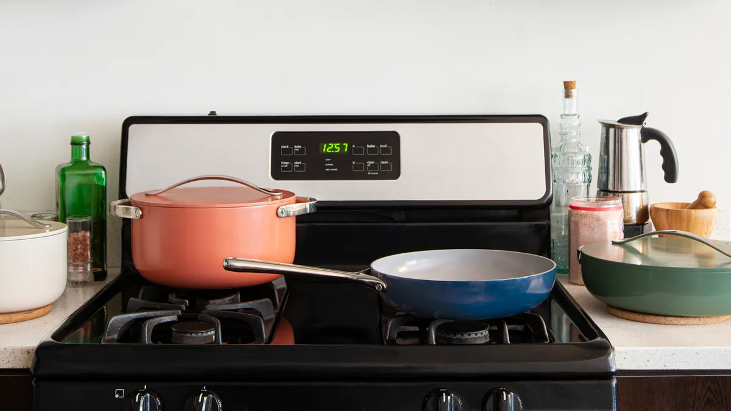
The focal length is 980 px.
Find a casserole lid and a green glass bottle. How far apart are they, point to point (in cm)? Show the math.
Casserole lid: at (211, 195), depth ~ 159.9 cm
Green glass bottle: at (84, 196), depth ~ 172.1 cm
Gap across the image ~ 24.1 cm
Depth gap = 172.1 - 159.9 = 12.2 cm
Distance = sqrt(gap across the image**2 + depth gap**2) = sqrt(24.1**2 + 12.2**2) = 27.0 cm
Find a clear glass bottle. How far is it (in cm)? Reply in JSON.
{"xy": [568, 176], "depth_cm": 178.3}
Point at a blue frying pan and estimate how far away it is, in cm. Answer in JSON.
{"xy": [440, 282], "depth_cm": 138.1}
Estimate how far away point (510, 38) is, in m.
1.834
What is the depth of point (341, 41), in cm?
183.3
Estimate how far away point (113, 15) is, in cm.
182.2
